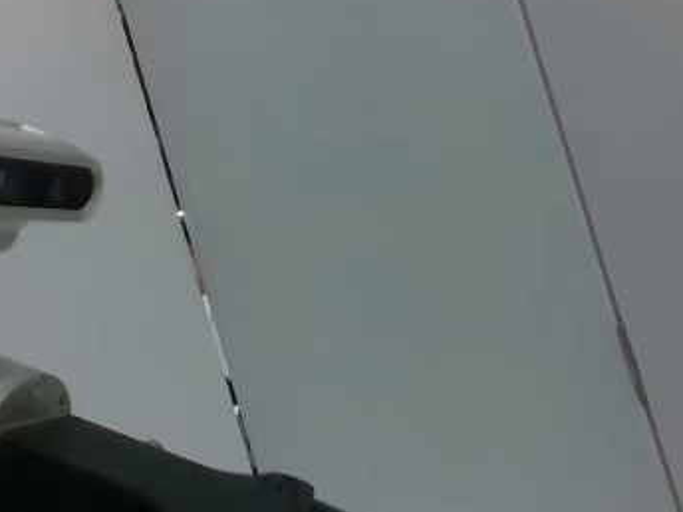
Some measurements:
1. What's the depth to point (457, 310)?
The camera is separated from point (457, 310) by 30.4 inches.
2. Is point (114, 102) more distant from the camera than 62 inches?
Nope
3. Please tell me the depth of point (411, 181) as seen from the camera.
Point (411, 181) sits 30.9 inches from the camera.
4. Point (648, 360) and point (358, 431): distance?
In the real scene, point (648, 360) and point (358, 431) are separated by 10.6 inches, point to point.
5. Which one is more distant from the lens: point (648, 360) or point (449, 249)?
Of the pair point (648, 360) and point (449, 249), the one farther out is point (449, 249).
